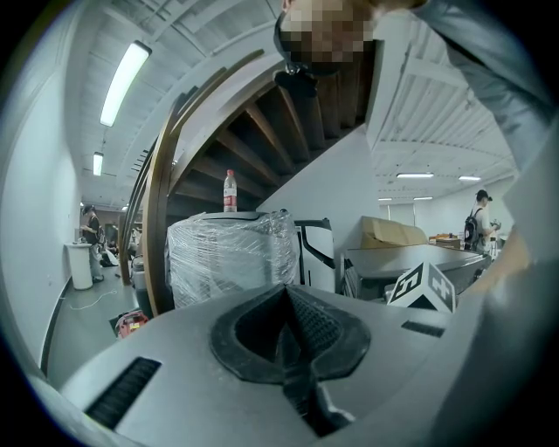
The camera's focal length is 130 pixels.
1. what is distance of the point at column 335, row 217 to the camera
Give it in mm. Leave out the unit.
1651
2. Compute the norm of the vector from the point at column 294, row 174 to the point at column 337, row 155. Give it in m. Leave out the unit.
0.646
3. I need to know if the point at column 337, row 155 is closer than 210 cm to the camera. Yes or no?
yes
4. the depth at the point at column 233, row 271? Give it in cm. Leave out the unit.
46.2
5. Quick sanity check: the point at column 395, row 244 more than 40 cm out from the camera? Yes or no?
yes
